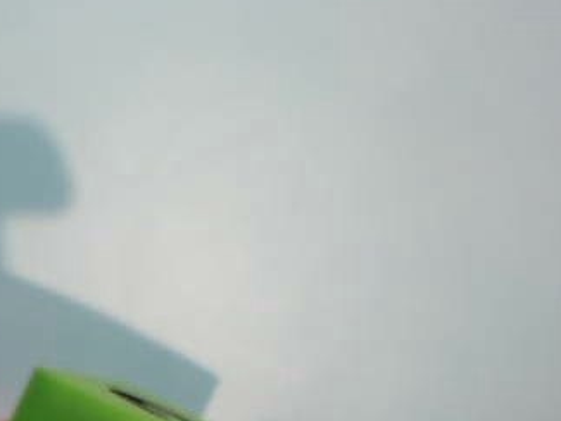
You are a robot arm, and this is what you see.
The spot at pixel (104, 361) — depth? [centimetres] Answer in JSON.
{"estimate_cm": 22.4}

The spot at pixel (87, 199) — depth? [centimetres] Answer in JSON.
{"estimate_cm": 22.7}

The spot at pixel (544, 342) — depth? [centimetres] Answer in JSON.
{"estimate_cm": 25.9}

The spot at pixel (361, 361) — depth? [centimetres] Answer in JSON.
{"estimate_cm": 24.4}

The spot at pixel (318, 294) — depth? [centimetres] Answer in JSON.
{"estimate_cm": 24.2}

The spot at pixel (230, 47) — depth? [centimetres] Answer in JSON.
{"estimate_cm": 24.0}

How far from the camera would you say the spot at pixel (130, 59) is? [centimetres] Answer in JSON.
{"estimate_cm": 23.3}

